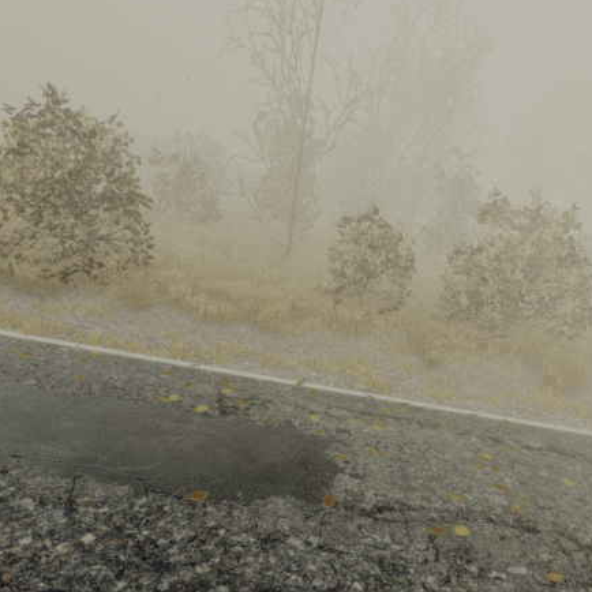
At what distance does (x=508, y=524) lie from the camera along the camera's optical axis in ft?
11.9

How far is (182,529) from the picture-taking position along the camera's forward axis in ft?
10.6

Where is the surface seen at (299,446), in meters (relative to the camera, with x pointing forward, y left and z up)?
(4.45, -0.05, -1.59)

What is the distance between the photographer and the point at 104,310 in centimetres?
805

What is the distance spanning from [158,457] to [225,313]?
14.6 ft

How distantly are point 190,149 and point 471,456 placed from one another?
80.8ft

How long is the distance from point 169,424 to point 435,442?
2.99 meters

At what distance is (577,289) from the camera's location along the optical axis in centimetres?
912

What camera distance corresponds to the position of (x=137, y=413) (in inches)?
185

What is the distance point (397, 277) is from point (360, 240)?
4.20ft

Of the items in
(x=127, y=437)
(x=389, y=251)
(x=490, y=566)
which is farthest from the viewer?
(x=389, y=251)

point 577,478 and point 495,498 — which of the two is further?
point 577,478

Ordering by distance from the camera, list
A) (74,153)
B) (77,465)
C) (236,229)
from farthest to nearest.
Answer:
(236,229) > (74,153) > (77,465)

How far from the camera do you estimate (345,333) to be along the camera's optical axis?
871cm

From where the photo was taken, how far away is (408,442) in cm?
481

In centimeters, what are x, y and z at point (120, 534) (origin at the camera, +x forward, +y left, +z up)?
(313, 125, -172)

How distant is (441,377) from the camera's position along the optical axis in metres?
7.04

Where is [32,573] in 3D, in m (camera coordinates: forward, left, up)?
(2.78, 1.64, -1.75)

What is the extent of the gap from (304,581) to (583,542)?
104 inches

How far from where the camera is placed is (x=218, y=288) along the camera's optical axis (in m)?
10.2

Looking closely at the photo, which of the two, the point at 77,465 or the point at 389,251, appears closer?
the point at 77,465

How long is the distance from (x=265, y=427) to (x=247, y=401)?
551mm
